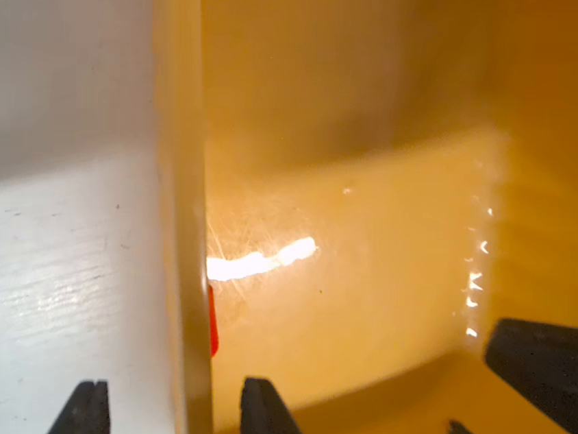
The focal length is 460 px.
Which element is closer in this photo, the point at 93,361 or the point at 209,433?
the point at 209,433

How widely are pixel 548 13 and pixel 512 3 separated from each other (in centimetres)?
1.2

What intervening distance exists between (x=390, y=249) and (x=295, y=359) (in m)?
0.056

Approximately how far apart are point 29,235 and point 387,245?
0.135m

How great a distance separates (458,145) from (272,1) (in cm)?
9.8

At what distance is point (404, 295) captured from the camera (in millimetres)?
215

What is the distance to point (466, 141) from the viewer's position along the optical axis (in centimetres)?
20.2

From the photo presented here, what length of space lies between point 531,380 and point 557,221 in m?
0.083

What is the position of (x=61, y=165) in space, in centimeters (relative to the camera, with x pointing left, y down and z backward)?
(6.8, -1.4, -12.7)

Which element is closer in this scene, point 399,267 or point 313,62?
point 313,62

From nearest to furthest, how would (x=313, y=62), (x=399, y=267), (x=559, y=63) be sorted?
(x=313, y=62) < (x=559, y=63) < (x=399, y=267)

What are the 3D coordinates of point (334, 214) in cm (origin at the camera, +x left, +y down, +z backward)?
(-1.5, -0.2, -18.2)

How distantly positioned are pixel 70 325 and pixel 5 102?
2.85 inches

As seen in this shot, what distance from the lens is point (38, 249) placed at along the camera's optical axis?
0.436 ft

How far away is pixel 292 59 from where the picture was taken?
0.151 meters

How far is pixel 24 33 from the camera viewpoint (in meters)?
0.109

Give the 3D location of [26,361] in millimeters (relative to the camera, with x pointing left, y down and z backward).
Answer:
(86, 45, -144)

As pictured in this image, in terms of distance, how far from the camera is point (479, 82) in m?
0.194

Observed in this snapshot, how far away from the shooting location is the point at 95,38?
4.70 inches

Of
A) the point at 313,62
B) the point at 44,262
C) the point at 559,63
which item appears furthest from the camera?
the point at 559,63

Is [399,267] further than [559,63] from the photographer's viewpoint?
Yes

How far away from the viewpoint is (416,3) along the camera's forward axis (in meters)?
0.167

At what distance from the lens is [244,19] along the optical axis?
138 mm
